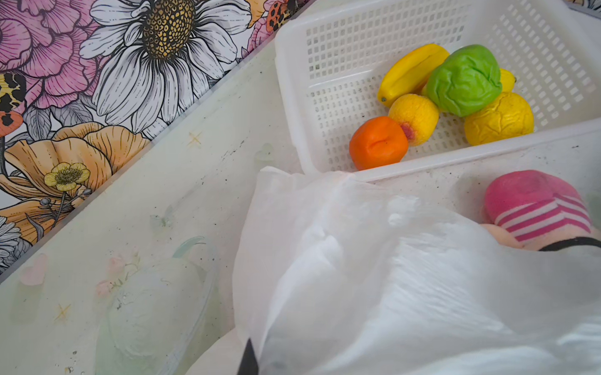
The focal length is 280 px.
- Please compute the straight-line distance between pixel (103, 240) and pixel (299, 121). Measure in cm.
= 36.7
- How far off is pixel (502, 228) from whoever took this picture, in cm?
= 35.9
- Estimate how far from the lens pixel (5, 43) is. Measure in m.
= 0.286
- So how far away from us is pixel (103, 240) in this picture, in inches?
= 16.7
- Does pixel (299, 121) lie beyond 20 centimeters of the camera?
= yep
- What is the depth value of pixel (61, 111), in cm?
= 37.0
